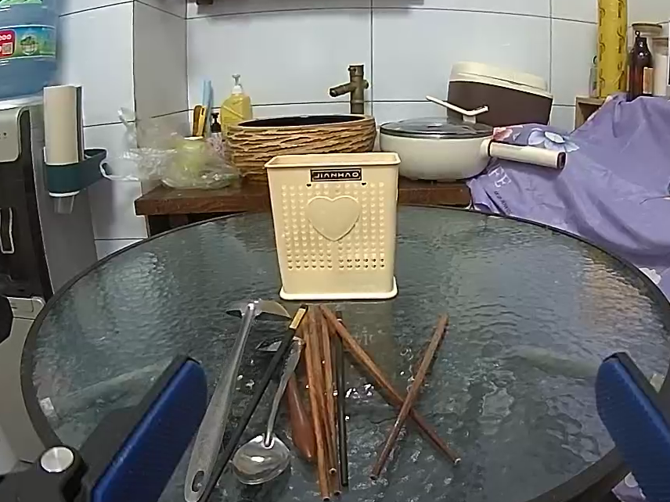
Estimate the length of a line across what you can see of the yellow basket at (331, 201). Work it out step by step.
True size: about 13.3 cm
Edges: (274, 227), (394, 225)
Size in pixels = sqrt((394 - 274)^2 + (227 - 225)^2) = 120 px
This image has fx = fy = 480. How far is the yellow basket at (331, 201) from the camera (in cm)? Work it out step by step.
Depth = focal length * true size / size in pixels = 480 * 13.3 / 120 = 53.2 cm
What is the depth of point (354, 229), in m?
0.524
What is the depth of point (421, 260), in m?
0.669
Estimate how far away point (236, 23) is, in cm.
138.1
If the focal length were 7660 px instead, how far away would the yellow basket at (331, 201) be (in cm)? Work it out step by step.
Depth = focal length * true size / size in pixels = 7660 * 13.3 / 120 = 849.0 cm
